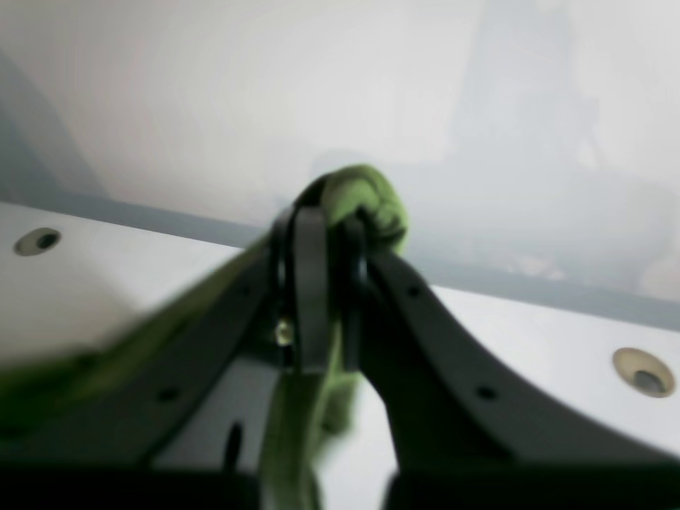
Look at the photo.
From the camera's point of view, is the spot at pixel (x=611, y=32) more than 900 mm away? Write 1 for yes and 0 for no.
0
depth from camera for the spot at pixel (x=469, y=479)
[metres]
0.037 m
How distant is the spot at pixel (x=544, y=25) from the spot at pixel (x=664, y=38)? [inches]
4.8 in
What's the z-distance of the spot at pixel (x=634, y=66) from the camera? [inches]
17.1 in
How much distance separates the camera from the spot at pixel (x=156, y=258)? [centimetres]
63.0 cm
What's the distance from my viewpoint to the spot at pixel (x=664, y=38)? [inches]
16.3 in
